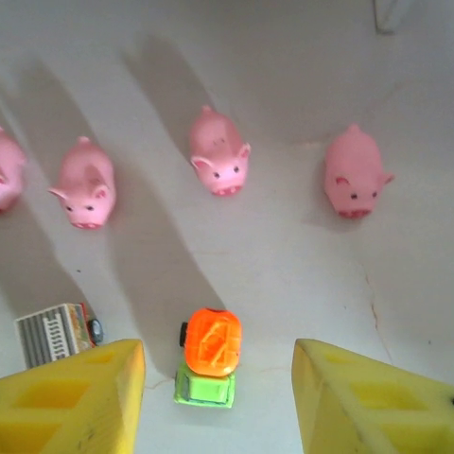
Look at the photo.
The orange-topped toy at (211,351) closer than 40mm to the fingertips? No.
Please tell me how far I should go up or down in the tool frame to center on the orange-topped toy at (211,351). Down 51mm.
